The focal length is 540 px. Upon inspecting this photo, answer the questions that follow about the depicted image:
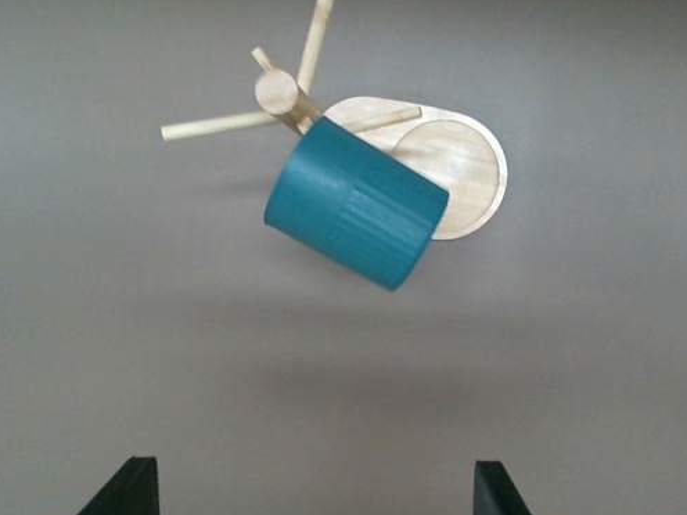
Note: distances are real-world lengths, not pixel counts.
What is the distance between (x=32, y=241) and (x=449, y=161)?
488 millimetres

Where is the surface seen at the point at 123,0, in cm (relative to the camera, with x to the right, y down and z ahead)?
(-24.3, -28.4, 59.8)

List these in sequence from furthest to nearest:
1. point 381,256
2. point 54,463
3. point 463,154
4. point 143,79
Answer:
1. point 54,463
2. point 143,79
3. point 463,154
4. point 381,256

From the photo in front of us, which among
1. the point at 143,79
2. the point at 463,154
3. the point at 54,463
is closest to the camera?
the point at 463,154

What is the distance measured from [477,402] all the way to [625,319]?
0.183m

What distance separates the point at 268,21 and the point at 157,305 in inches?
13.42

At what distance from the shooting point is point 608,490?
0.586 meters

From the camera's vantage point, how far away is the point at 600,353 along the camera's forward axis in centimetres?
57.5

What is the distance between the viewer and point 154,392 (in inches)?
24.89

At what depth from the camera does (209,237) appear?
61.1 cm

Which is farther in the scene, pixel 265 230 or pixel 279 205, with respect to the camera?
pixel 265 230

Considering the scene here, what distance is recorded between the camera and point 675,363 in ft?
1.862

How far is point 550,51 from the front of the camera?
1.822ft

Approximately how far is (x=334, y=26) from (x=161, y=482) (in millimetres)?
562

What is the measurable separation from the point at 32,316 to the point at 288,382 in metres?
0.317

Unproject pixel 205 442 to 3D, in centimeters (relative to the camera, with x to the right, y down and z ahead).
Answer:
(-16.3, 21.8, 63.1)

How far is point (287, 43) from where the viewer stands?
1.920 feet

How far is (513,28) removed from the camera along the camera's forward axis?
558 millimetres

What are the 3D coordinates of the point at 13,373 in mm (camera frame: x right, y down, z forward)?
(-400, 140, 648)

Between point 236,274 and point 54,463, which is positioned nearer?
point 236,274

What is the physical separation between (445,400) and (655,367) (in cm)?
23.0

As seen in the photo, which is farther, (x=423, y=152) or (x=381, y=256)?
(x=423, y=152)

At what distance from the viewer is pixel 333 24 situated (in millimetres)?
578
